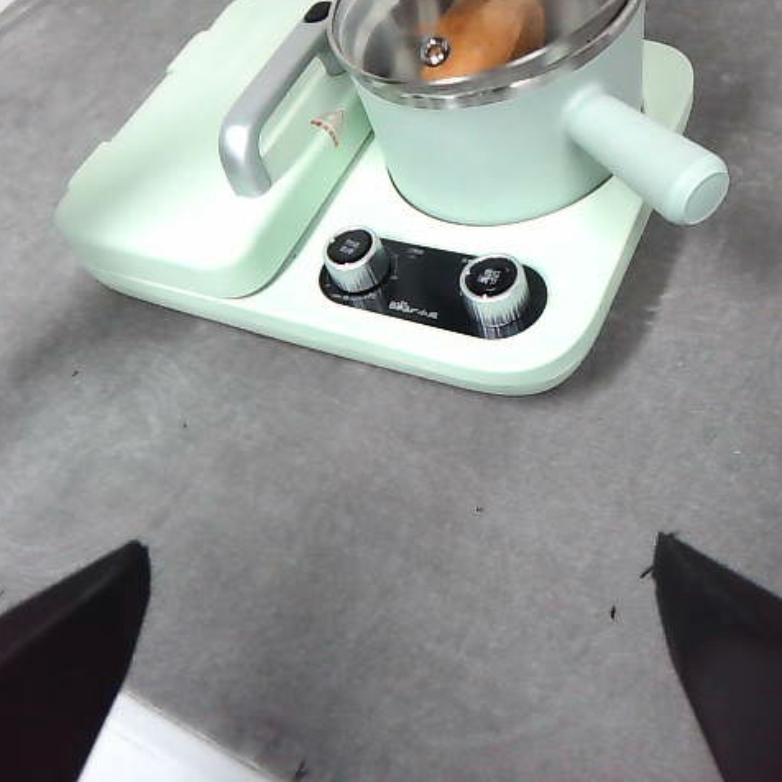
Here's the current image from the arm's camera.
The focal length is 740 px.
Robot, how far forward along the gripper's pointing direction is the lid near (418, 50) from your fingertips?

34.3cm ahead.

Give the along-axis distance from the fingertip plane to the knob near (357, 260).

That'd be 30.1cm.

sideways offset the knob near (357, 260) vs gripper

It comes to 2.4cm left.

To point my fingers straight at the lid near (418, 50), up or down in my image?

Go up to aim at the lid near (418, 50).

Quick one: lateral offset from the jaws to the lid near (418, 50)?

Looks like 0.9cm right.

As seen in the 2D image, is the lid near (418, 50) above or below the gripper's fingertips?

The lid near (418, 50) appears above the gripper's fingertips in the 2D image.

